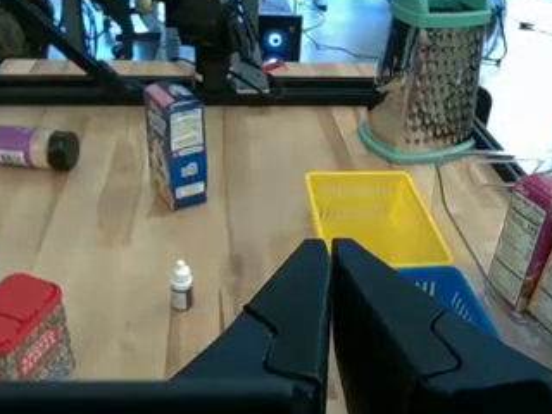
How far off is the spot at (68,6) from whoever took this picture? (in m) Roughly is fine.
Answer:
approx. 1.67 m
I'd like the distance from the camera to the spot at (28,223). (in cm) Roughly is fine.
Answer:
approx. 59 cm
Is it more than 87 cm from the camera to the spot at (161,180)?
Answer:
no
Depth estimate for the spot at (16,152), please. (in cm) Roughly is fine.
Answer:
approx. 65 cm
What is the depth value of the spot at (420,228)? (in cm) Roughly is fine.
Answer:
approx. 54 cm
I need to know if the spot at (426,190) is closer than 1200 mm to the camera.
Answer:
yes
